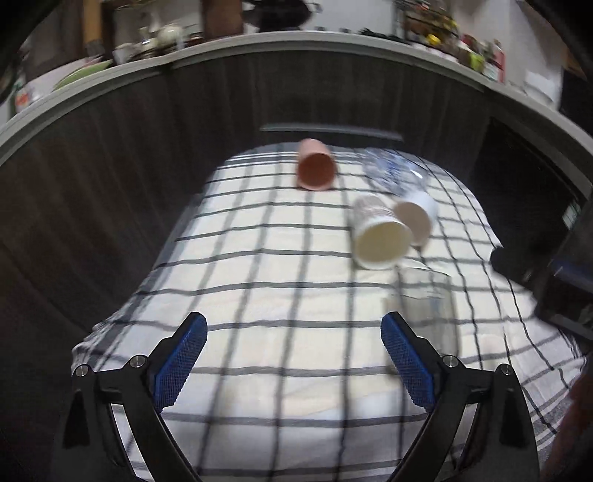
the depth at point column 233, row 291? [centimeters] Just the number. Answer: 25.7
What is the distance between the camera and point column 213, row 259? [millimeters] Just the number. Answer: 290
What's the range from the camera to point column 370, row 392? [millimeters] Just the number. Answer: 178
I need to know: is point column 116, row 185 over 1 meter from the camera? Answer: No.
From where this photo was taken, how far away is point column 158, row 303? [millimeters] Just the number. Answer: 229
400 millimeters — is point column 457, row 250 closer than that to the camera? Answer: Yes.
